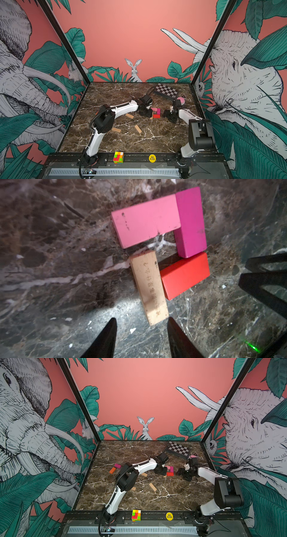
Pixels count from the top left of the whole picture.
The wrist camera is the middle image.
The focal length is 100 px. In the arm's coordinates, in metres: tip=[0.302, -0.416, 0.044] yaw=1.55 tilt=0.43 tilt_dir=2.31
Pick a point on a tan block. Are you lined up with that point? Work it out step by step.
Tan block: pixel (149, 287)
Going straight down, the gripper lands at: (134, 307)
Offset right in the image ≈ 0.011 m
Offset up in the image ≈ 0.028 m
Image right, in the arm's axes = (cos(yaw), sin(yaw)) = (cos(1.55), sin(1.55)) = (0.021, 1.000)
Image up, in the arm's axes = (-sin(yaw), cos(yaw)) = (-1.000, 0.021)
Move = offset right × image right + offset up × image up = 0.011 × (0.021, 1.000) + 0.028 × (-1.000, 0.021) = (-0.028, 0.012) m
Target = tip + move = (0.302, -0.416) + (-0.028, 0.012) = (0.274, -0.404) m
Length of the move = √((-0.028)² + 0.012²) = 0.030 m
Lined up (within 0.02 m)? 0.030 ≥ 0.02, so no
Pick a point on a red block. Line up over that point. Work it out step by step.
Red block: pixel (184, 275)
Going straight down, the gripper lands at: (134, 307)
Offset right in the image ≈ 0.053 m
Offset up in the image ≈ 0.038 m
Image right, in the arm's axes = (cos(yaw), sin(yaw)) = (cos(1.55), sin(1.55)) = (0.021, 1.000)
Image up, in the arm's axes = (-sin(yaw), cos(yaw)) = (-1.000, 0.021)
Move = offset right × image right + offset up × image up = 0.053 × (0.021, 1.000) + 0.038 × (-1.000, 0.021) = (-0.037, 0.054) m
Target = tip + move = (0.302, -0.416) + (-0.037, 0.054) = (0.265, -0.362) m
Length of the move = √((-0.037)² + 0.054²) = 0.065 m
Already lined up (within 0.02 m)? 0.065 ≥ 0.02, so no
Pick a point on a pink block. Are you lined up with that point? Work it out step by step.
Pink block: pixel (146, 220)
Going straight down, the gripper lands at: (134, 307)
Offset right in the image ≈ 0.007 m
Offset up in the image ≈ 0.088 m
Image right, in the arm's axes = (cos(yaw), sin(yaw)) = (cos(1.55), sin(1.55)) = (0.021, 1.000)
Image up, in the arm's axes = (-sin(yaw), cos(yaw)) = (-1.000, 0.021)
Move = offset right × image right + offset up × image up = 0.007 × (0.021, 1.000) + 0.088 × (-1.000, 0.021) = (-0.088, 0.009) m
Target = tip + move = (0.302, -0.416) + (-0.088, 0.009) = (0.214, -0.407) m
Length of the move = √((-0.088)² + 0.009²) = 0.088 m
Lined up (within 0.02 m)? 0.088 ≥ 0.02, so no
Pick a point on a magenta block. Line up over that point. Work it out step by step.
Magenta block: pixel (190, 222)
Going straight down, the gripper lands at: (134, 307)
Offset right in the image ≈ 0.054 m
Offset up in the image ≈ 0.089 m
Image right, in the arm's axes = (cos(yaw), sin(yaw)) = (cos(1.55), sin(1.55)) = (0.021, 1.000)
Image up, in the arm's axes = (-sin(yaw), cos(yaw)) = (-1.000, 0.021)
Move = offset right × image right + offset up × image up = 0.054 × (0.021, 1.000) + 0.089 × (-1.000, 0.021) = (-0.088, 0.056) m
Target = tip + move = (0.302, -0.416) + (-0.088, 0.056) = (0.214, -0.360) m
Length of the move = √((-0.088)² + 0.056²) = 0.104 m
Already lined up (within 0.02 m)? 0.104 ≥ 0.02, so no
